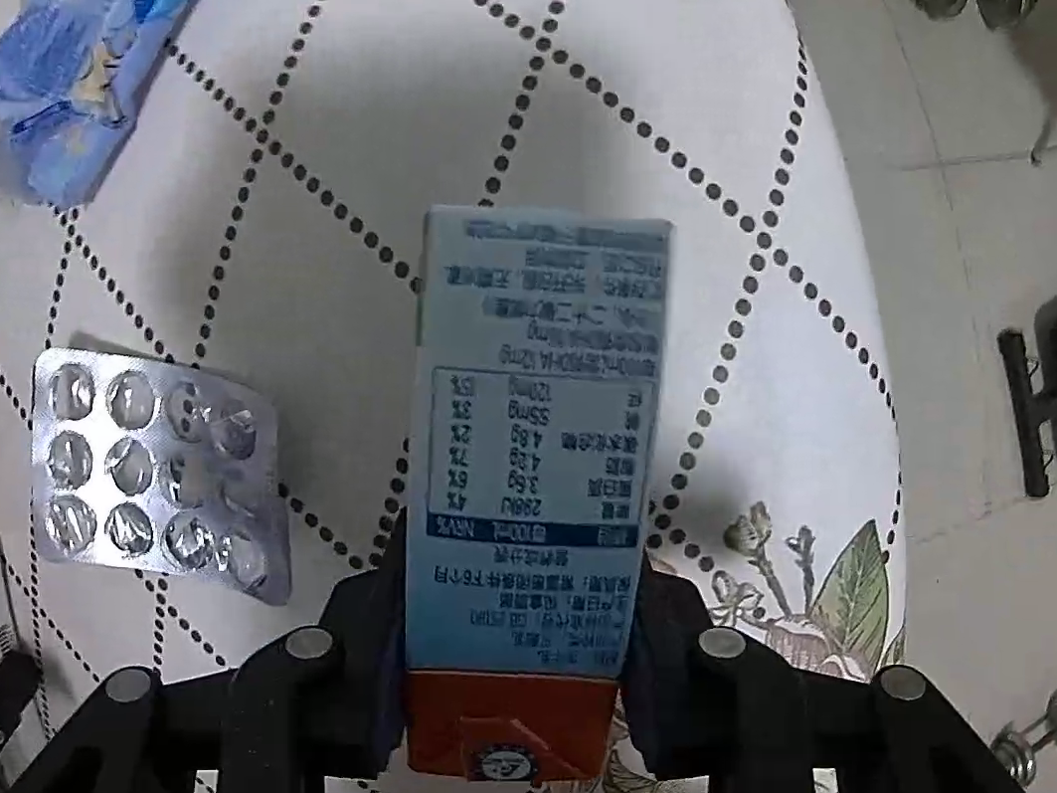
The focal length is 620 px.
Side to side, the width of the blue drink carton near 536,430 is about 3.1 cm.
